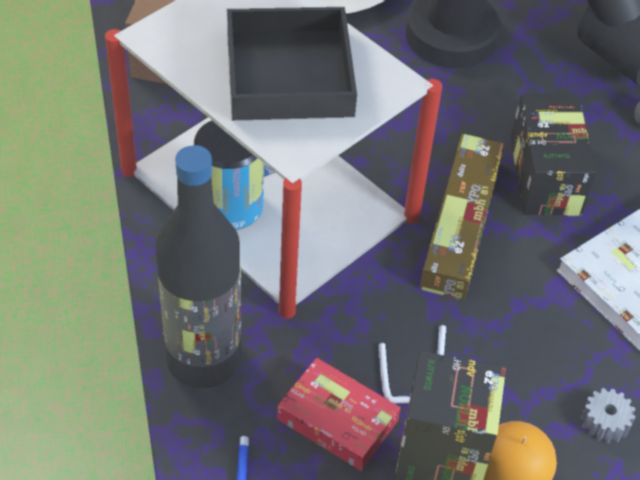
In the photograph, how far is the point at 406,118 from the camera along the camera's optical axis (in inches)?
58.23

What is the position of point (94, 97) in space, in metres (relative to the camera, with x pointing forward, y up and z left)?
(2.507, 0.289, 0.458)

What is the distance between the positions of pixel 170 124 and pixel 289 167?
0.349m

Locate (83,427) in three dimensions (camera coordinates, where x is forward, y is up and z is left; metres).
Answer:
(2.040, -0.310, 0.391)

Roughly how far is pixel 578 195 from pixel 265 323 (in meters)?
0.379

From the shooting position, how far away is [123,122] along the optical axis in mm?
1332

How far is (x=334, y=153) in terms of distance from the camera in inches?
45.67

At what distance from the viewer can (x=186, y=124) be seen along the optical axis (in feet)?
4.778

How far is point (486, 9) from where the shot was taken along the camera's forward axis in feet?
5.100

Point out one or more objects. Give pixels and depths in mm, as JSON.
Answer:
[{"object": "tray", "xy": [290, 63], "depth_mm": 1228}]

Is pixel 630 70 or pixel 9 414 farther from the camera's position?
pixel 9 414

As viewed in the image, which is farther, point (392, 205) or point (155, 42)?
point (392, 205)

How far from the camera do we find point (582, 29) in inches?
58.40

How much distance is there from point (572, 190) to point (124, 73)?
1.648ft

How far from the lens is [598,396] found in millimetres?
1223

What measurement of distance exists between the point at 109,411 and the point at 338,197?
32.93 inches

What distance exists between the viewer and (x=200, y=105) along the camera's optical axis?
1191mm

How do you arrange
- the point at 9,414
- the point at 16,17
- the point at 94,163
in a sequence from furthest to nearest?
the point at 16,17, the point at 94,163, the point at 9,414
